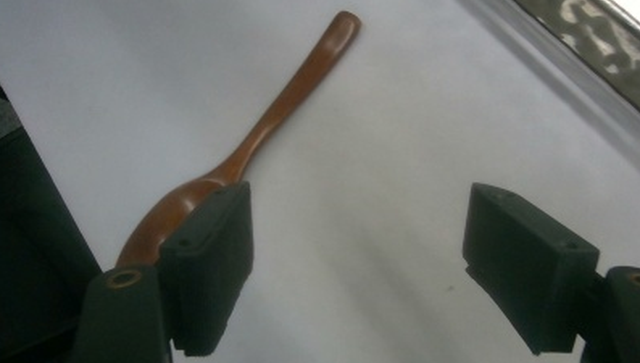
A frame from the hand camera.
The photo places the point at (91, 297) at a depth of 0.062 m.
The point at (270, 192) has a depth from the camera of 0.178 m.
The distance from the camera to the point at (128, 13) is 0.210 m.
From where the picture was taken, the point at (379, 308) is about 0.161 m away.
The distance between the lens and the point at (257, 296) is 0.166 m.
